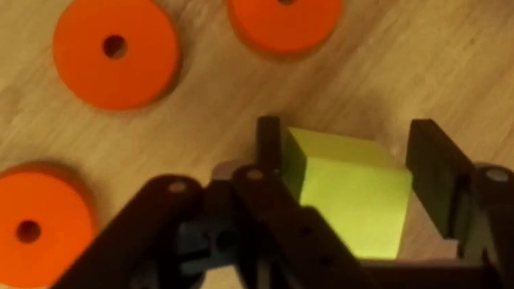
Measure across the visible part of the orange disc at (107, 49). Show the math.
Real span ≈ 3.6 cm
Endpoints: (53, 49), (179, 49)
Span in the image = 179 - 53 = 126 px
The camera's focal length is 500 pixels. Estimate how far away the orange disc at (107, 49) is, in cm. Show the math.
Depth = focal length × real span / span in the image = 500 × 3.6 / 126 = 14.3 cm
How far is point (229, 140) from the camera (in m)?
0.17
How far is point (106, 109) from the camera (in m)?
0.16
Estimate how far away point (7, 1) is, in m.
0.15
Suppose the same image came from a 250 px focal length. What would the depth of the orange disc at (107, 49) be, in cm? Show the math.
Depth = focal length × real span / span in the image = 250 × 3.6 / 126 = 7.1 cm
